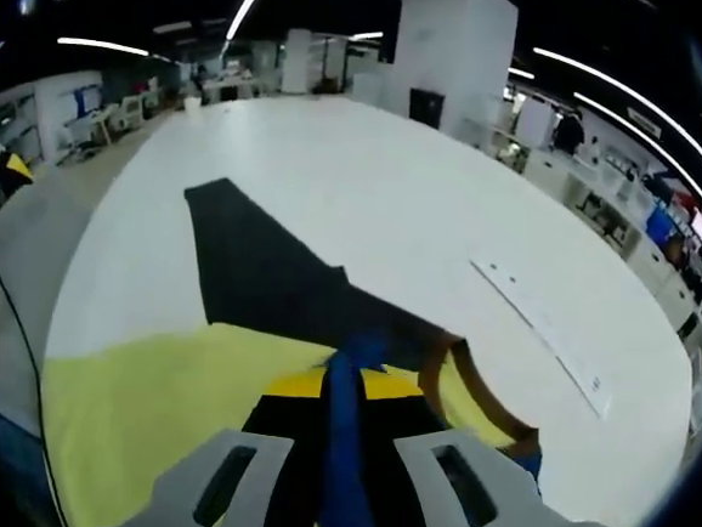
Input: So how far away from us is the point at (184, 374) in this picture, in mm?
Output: 166 millimeters
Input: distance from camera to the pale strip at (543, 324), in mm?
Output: 254 millimeters
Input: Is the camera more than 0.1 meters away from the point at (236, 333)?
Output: yes
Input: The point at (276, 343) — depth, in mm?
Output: 206 millimeters
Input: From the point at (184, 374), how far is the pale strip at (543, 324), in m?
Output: 0.39 meters
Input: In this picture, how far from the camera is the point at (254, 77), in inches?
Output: 174 inches
